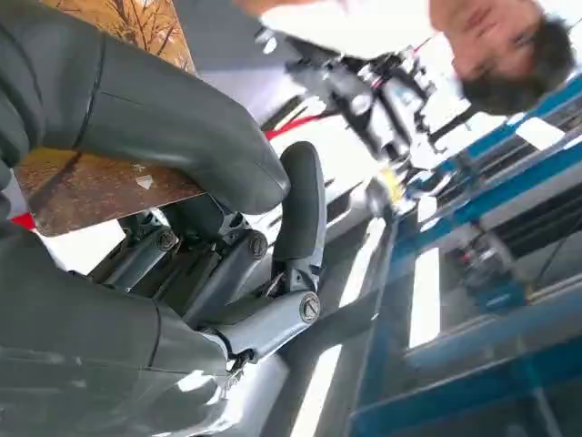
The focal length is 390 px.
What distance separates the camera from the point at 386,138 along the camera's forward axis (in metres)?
1.930

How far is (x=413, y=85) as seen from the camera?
426.8 centimetres

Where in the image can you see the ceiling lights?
(424, 290)

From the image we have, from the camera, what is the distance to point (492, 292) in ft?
7.497

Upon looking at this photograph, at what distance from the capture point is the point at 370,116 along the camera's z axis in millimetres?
1918

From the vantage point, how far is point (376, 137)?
1944 millimetres

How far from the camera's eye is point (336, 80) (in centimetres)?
189.3
